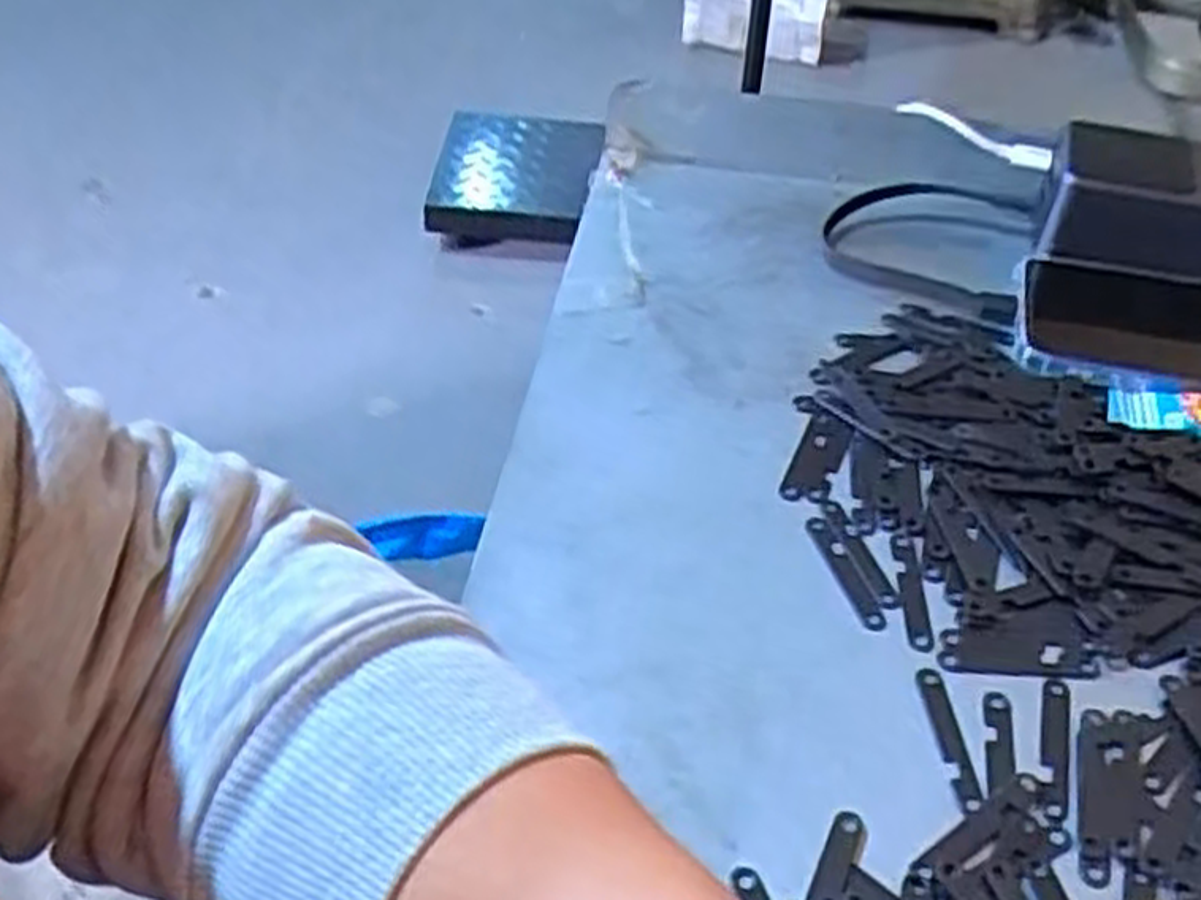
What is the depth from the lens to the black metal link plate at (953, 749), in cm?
37.4
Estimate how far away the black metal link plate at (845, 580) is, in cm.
42.0
